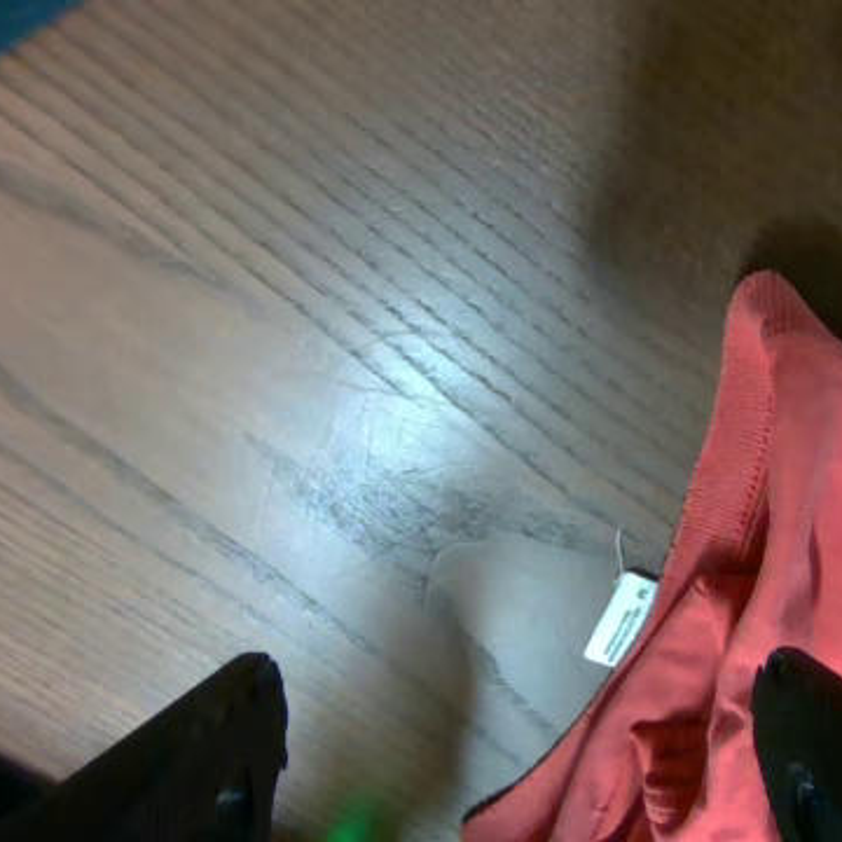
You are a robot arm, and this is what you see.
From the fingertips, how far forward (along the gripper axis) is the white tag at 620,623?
The white tag at 620,623: 99mm.

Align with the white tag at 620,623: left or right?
Right.

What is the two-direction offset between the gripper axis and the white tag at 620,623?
Move 29mm to the right and 75mm down.

